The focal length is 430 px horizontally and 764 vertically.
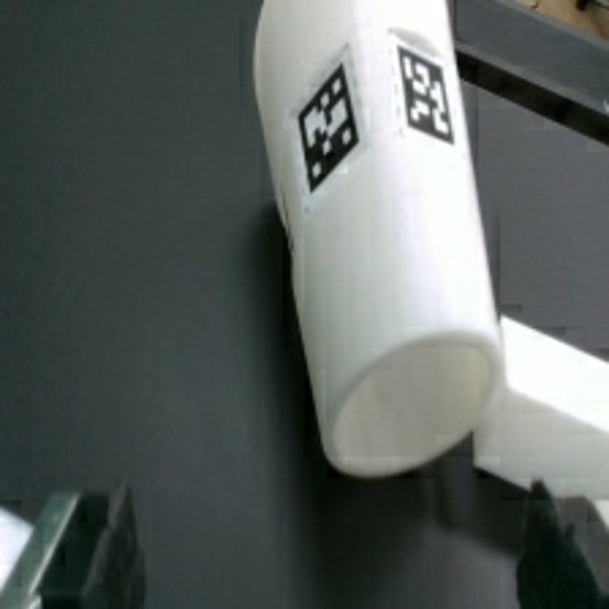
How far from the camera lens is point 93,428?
16.4 centimetres

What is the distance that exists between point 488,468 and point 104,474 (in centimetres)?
15.2

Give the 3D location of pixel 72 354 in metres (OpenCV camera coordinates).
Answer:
(-0.096, 0.013, 0.175)

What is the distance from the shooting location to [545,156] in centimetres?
28.4

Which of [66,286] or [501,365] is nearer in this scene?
[501,365]

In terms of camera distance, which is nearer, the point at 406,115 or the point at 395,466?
the point at 406,115

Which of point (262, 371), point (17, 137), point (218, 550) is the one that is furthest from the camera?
point (17, 137)

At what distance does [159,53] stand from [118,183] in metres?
0.072

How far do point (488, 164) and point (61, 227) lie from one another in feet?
0.790

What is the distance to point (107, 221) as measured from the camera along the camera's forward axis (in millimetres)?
207

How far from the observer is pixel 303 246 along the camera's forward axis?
0.159 meters

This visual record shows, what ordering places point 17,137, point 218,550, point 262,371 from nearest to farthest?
point 218,550 → point 262,371 → point 17,137

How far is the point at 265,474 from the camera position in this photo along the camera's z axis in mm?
167

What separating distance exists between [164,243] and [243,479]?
0.081m

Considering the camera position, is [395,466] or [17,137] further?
[17,137]

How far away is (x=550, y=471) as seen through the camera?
0.174m

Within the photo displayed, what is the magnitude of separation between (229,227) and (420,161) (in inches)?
4.16

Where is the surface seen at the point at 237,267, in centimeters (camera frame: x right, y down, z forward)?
(-3.4, -0.9, 20.7)

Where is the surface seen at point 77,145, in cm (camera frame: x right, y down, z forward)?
(-12.0, -4.5, 22.4)

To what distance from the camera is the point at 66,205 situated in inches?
8.14

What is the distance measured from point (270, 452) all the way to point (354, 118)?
0.079 meters

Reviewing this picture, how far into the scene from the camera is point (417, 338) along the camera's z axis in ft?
0.420

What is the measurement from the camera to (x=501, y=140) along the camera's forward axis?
28.4 centimetres
